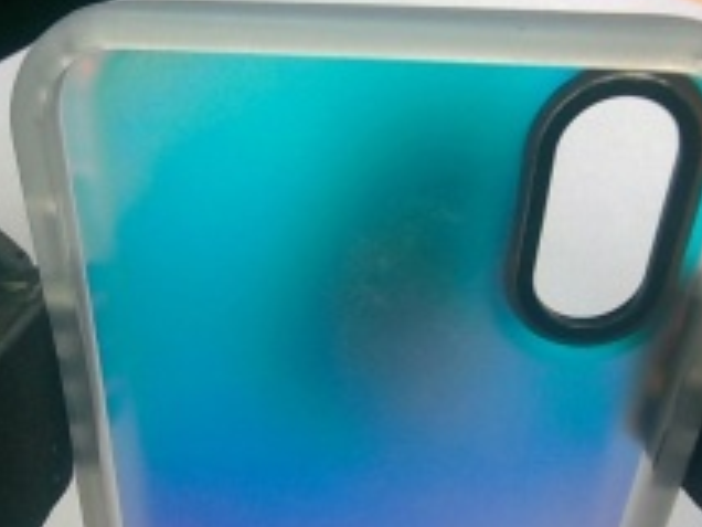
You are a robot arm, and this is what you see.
What depth does the camera see the iridescent phone case at <385, 382> at?
1: 2.9 inches
2: 1.6 inches
3: 0.5 inches
4: 1.0 inches

1: 2.9 inches

How far away does the point at <157, 61> sit from the point where this was shot?
1: 2.6 inches
2: 1.8 inches

1: 2.6 inches

Between the point at <100, 359> and the iridescent phone case at <385, 382>, what's the distance?
1: 2.6 inches
2: 1.8 inches
3: 1.2 inches
4: 3.9 inches

3: 1.2 inches

